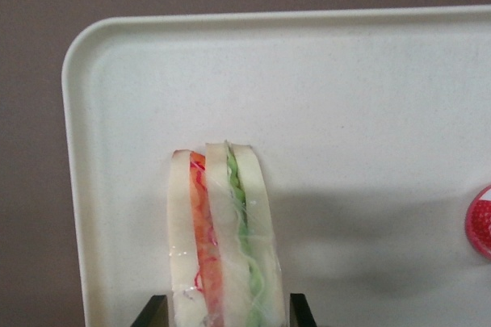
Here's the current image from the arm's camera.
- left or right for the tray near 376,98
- Easy: right.
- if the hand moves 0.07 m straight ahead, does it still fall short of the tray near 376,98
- no
